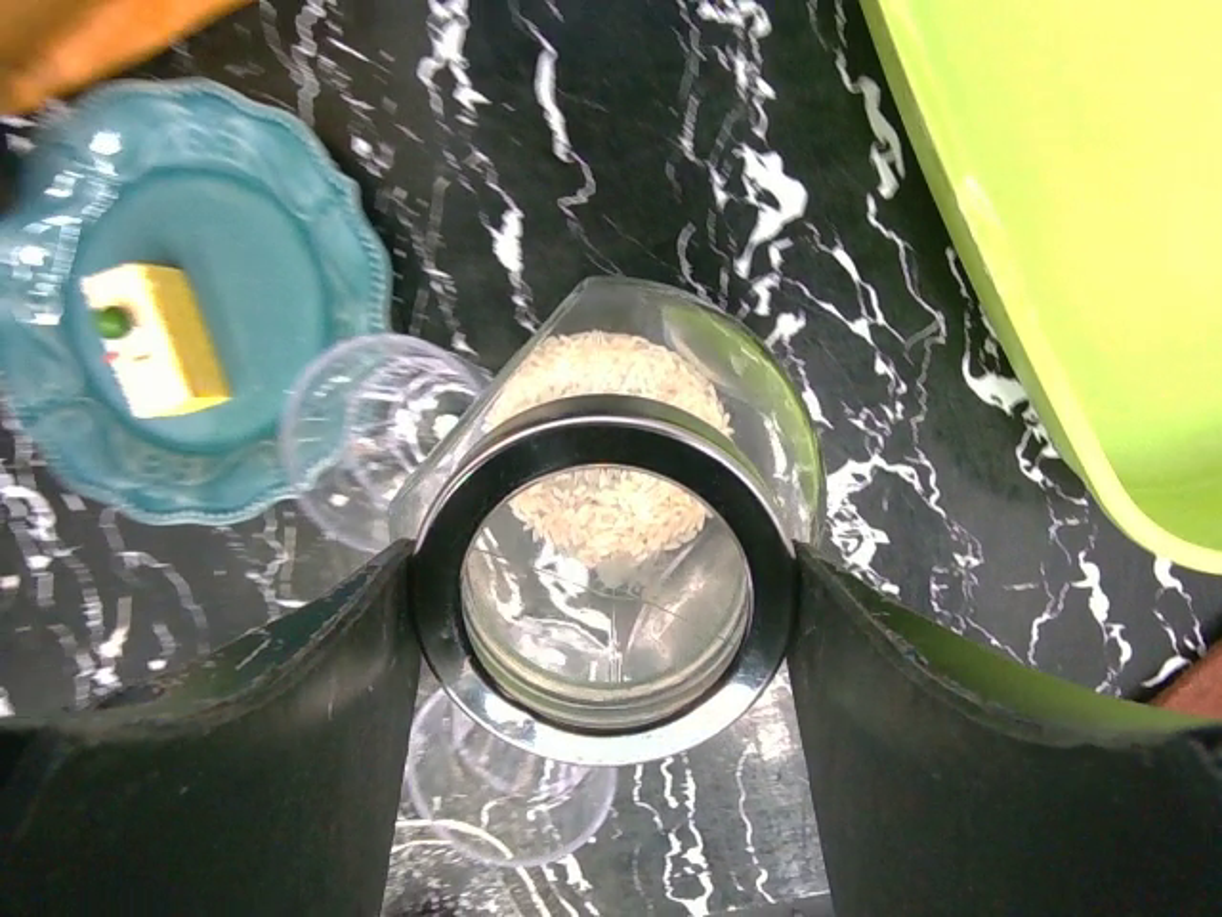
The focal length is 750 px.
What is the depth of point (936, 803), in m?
0.079
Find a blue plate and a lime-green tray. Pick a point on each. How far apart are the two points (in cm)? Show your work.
Blue plate: at (188, 176), depth ≈ 35.3 cm
Lime-green tray: at (1062, 119), depth ≈ 32.5 cm
Gap in the image plane ≈ 40.1 cm
Depth gap = 35.3 − 32.5 = 2.8 cm
Distance = √(gap in the image plane² + depth gap²) = √(40.1² + 2.8²) = 40.2 cm
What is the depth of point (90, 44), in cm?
34.6
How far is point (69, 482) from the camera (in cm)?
36.0
